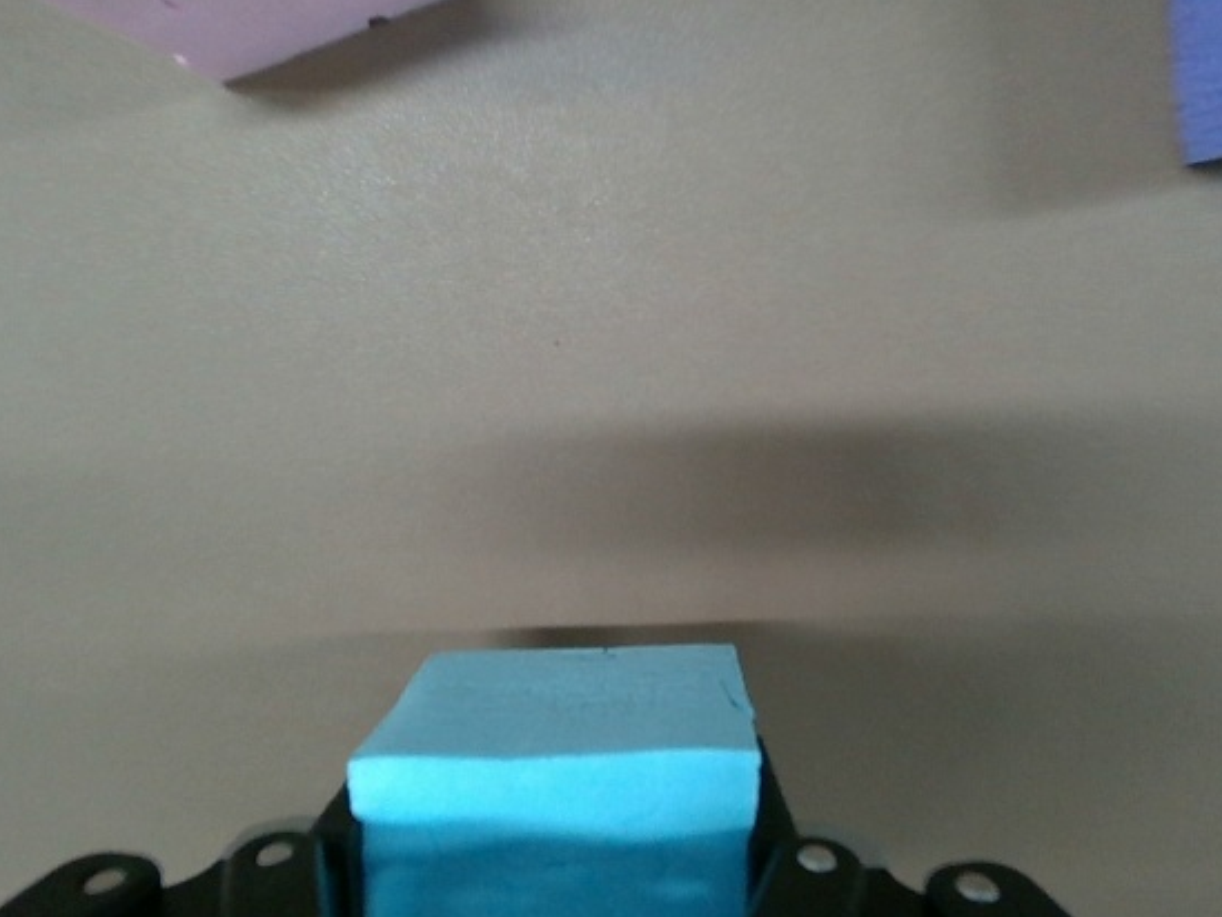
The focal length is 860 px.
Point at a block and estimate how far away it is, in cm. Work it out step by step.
Location: (555, 802)
Endpoints: (361, 819), (753, 819)
Apparent size = 753 - 361 = 392 px
Actual size ≈ 5.8 cm
Depth = focal length × actual size / apparent size = 860 × 5.8 / 392 = 12.7 cm
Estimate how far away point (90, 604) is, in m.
0.232
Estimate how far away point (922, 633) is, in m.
0.218
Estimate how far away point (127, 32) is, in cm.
16.8
